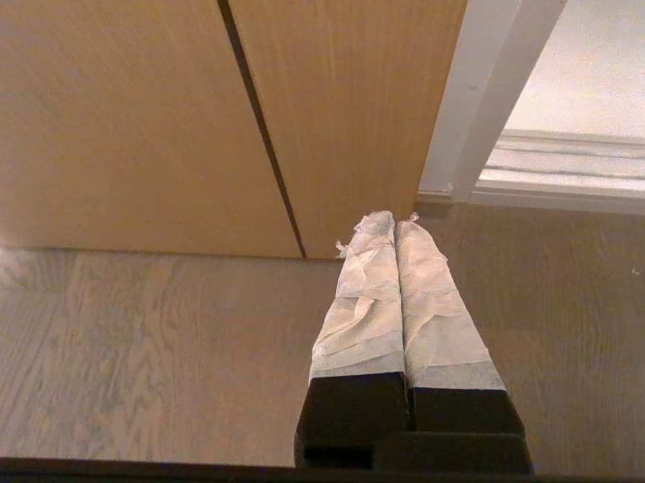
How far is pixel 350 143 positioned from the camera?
1.437 feet

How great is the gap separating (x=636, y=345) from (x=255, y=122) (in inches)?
27.60

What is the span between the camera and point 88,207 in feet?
2.068

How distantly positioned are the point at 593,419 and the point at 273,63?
69.2 centimetres

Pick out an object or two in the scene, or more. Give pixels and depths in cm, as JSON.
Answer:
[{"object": "brown wooden panels", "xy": [120, 121], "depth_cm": 43.4}]

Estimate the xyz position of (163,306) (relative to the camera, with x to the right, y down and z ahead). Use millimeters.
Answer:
(-273, 113, 772)

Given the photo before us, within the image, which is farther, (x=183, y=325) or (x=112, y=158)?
(x=183, y=325)

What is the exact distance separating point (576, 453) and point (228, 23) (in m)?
0.731

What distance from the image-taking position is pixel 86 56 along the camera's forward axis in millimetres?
357

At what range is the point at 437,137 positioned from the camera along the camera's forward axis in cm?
60.0

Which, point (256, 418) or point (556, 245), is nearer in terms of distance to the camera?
point (256, 418)

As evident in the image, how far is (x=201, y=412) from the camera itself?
70.2 cm

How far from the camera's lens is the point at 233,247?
73.5 centimetres

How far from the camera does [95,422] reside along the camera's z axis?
709mm

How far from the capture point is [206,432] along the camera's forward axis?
690 mm

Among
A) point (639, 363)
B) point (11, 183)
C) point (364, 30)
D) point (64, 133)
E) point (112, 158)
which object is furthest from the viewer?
point (639, 363)

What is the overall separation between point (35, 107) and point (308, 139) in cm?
25.4

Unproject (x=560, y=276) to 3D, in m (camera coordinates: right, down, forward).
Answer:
(0.417, 0.061, 0.740)
